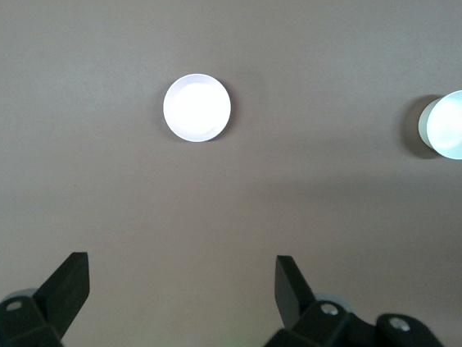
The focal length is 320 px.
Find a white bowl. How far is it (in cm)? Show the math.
Pixel: (443, 124)
Edge pixels: (439, 98), (439, 154)
Size in pixels = 154 - 98 = 56 px
Physical size ≈ 9.7 cm
Depth = focal length · physical size / size in pixels = 320 · 9.7 / 56 = 55.4 cm
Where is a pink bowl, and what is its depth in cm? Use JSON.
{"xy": [196, 108], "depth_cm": 59.7}
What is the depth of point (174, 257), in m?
0.648
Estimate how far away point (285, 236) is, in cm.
62.7
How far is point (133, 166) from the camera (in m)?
0.628
